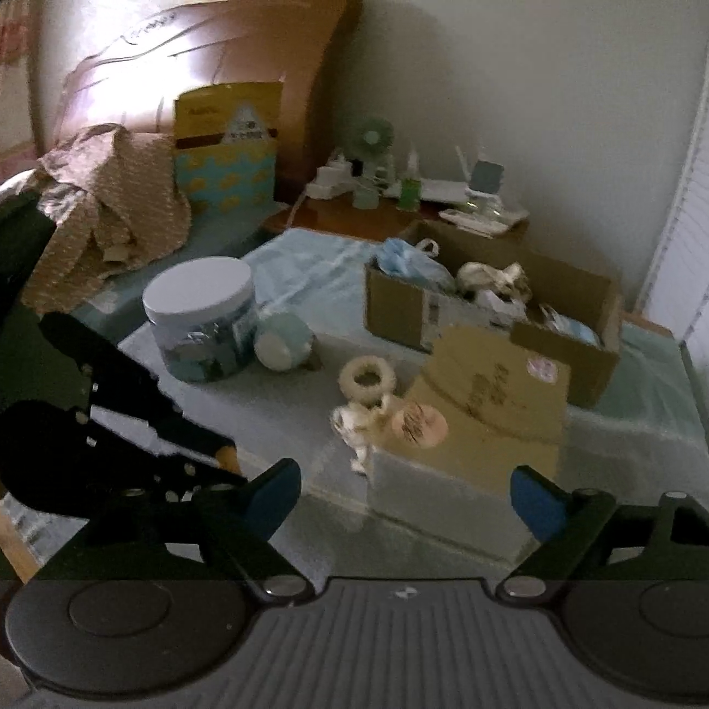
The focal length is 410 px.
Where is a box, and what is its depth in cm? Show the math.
Location: (485, 407)
Endpoints: (398, 411), (556, 468)
Apparent size = √((556 − 398)² + (468 − 411)²) = 168 px
Physical size ≈ 9.3 cm
Distance from the camera = focal length × physical size / apparent size = 410 × 9.3 / 168 = 22.7 cm
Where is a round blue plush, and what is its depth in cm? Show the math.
Location: (282, 346)
Endpoints: (278, 371), (288, 311)
Apparent size = √((288 − 278)² + (371 − 311)²) = 61 px
Physical size ≈ 5.0 cm
Distance from the camera = focal length × physical size / apparent size = 410 × 5.0 / 61 = 33.6 cm
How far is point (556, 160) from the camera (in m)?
0.835
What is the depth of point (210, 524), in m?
0.072
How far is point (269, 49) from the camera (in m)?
0.767
